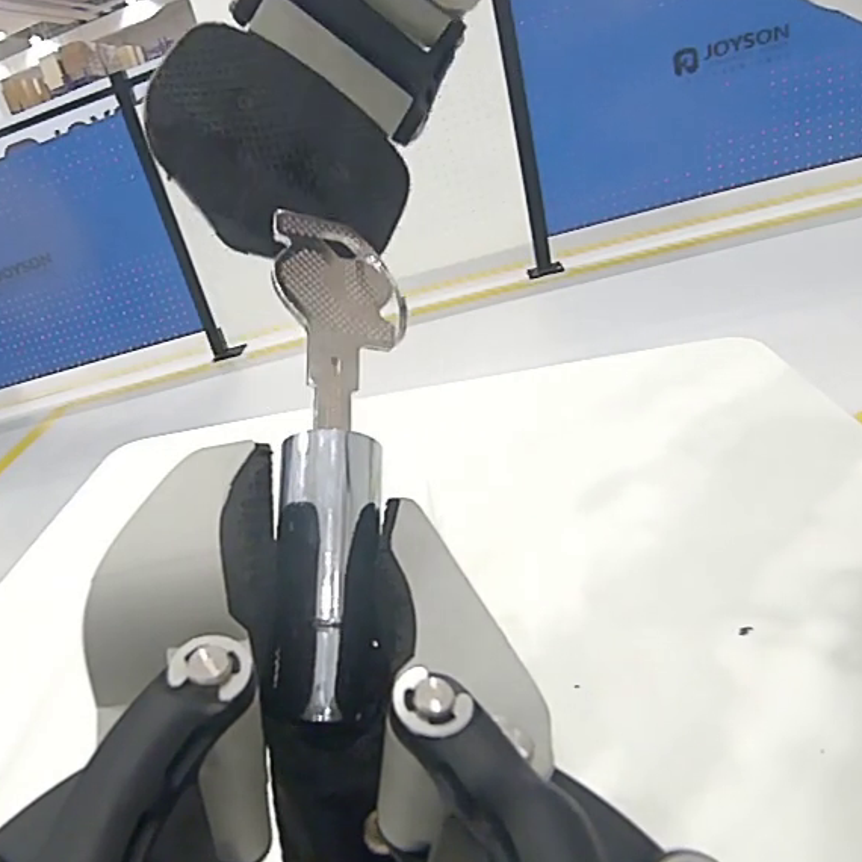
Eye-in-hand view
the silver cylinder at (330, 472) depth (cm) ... 12.5
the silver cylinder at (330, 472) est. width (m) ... 0.015
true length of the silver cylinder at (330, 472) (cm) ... 5.0
